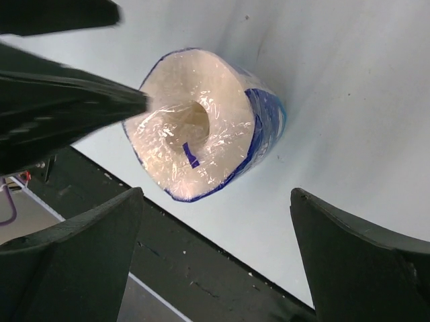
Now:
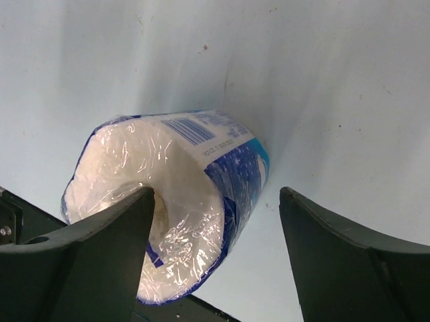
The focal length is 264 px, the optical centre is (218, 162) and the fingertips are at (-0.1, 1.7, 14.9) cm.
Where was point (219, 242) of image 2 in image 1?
[246, 149]
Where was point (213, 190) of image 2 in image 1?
[249, 107]
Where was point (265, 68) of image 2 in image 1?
[294, 41]
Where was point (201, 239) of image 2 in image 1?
[233, 145]
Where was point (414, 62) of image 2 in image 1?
[416, 47]
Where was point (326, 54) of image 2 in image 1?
[346, 33]
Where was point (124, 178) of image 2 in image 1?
[180, 94]
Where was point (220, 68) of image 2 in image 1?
[256, 37]
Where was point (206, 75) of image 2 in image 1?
[244, 41]
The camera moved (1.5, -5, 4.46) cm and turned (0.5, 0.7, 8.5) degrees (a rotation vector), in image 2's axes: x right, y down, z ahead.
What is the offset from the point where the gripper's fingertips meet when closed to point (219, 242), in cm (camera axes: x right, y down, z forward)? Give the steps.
Match in image 1: (246, 149)
Lens distortion: small
Corrected for the turn = (246, 149) rotated by (-0.5, -0.7, -8.5) degrees = (241, 148)
Shift in y = 148 - 242 = -94 px
Pixels from centre = 148 - 162 = -14 px
Depth = (focal length · move down - pixels from centre · move ahead) / shift = (264 · (-5) - (-14) · 4.46) / (-94) = (-1320 - (-62.44)) / (-94) = -1257.56 / (-94) = 13.4 cm
Right of the camera = (x - centre x) · depth / focal length = (219 - 218) · 13.4 / 264 = 0.1 cm
Down from the camera = (y - centre y) · depth / focal length = (242 - 162) · 13.4 / 264 = 4.1 cm
From the fingertips = (right, down, depth) - fingertips = (0.1, 4.1, 13.4) - (-0.1, 1.7, 14.9) = (0.2, 2.4, -1.5) cm
Would the fingertips close on that exact spot? maybe
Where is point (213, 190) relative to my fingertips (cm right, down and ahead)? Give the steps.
Match in image 1: (249, 107)
Lens distortion: small
Corrected for the turn = (249, 107) rotated by (-0.5, -0.7, -8.5) degrees = (237, 106)
Shift in y = 106 - 190 = -84 px
Pixels from centre = 106 - 162 = -56 px
Depth = (focal length · move down - pixels from centre · move ahead) / shift = (264 · (-5) - (-56) · 4.46) / (-84) = (-1320 - (-249.76)) / (-84) = -1070.24 / (-84) = 12.7 cm
Right of the camera = (x - centre x) · depth / focal length = (213 - 218) · 12.7 / 264 = -0.2 cm
Down from the camera = (y - centre y) · depth / focal length = (190 - 162) · 12.7 / 264 = 1.3 cm
From the fingertips = (right, down, depth) - fingertips = (-0.2, 1.3, 12.7) - (-0.1, 1.7, 14.9) = (-0.1, -0.4, -2.2) cm
Would the fingertips close on that exact spot? no
